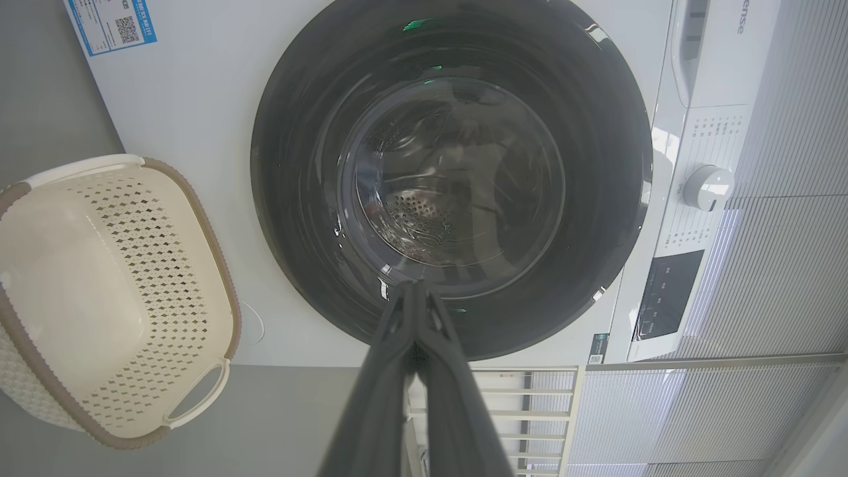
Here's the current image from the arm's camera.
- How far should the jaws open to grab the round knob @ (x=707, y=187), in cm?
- about 5.1cm
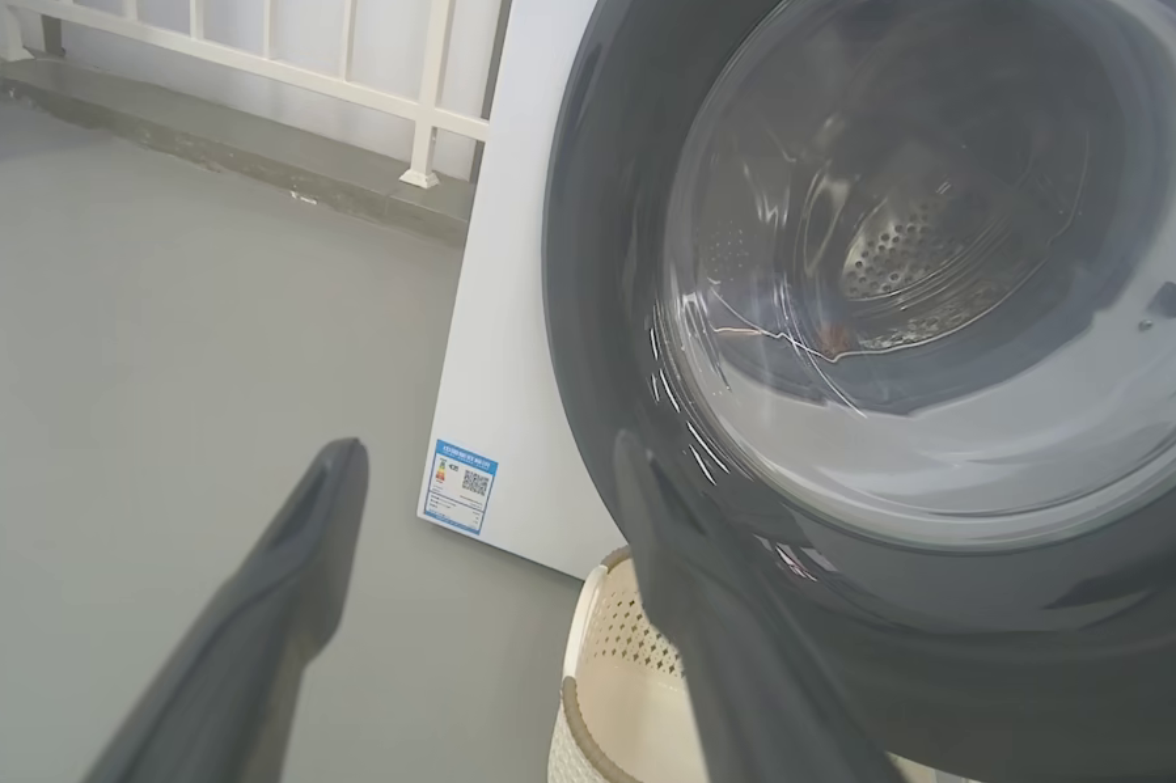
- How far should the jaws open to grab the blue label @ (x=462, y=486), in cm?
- about 6.6cm
